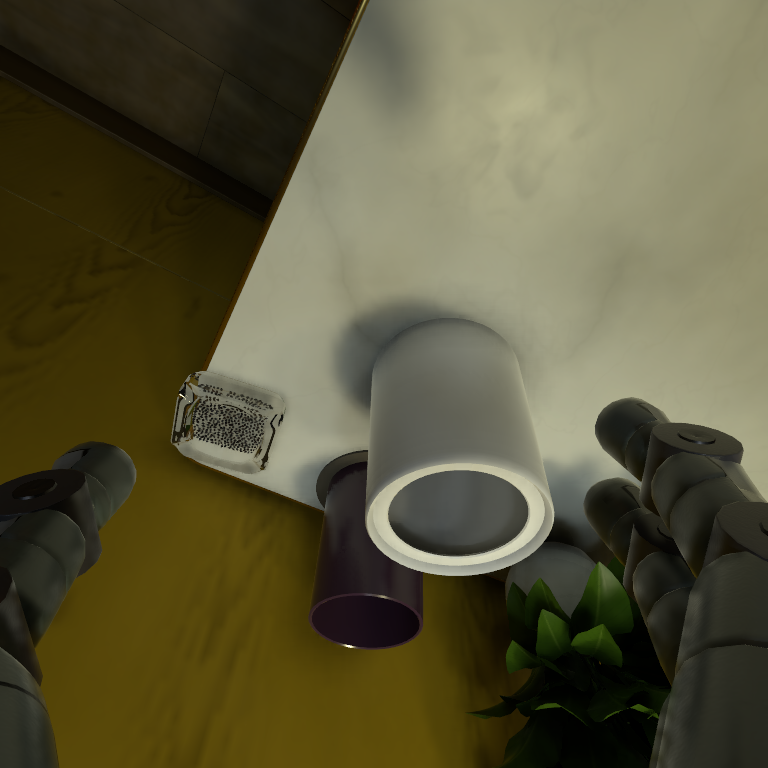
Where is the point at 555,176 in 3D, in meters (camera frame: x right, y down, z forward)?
(0.116, -0.140, 0.324)

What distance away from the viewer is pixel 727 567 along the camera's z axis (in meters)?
0.063

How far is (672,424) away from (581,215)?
279 mm

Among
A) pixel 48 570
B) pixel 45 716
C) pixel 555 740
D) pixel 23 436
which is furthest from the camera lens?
pixel 23 436

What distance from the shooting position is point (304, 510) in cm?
56.3

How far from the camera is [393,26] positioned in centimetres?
27.8

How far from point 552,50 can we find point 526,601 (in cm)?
41.9

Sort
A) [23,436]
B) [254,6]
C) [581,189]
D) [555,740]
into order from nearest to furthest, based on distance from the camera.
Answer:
[581,189], [555,740], [23,436], [254,6]

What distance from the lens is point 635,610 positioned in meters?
0.440

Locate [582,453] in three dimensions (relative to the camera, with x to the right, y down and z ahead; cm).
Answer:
(20.0, 7.0, 48.3)

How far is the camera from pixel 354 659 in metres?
0.473

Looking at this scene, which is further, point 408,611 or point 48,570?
point 408,611

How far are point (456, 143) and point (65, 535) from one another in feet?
1.018

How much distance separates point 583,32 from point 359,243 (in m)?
0.184

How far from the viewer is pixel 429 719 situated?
0.471m

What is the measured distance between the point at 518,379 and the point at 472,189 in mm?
144

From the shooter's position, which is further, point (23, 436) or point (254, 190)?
point (254, 190)

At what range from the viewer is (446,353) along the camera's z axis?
0.356 m

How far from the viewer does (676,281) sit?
0.367 m

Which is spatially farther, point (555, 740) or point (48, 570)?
point (555, 740)

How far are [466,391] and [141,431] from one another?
0.380 m

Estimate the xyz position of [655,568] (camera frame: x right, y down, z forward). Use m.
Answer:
(0.055, 0.038, 0.098)

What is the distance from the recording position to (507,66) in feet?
0.944
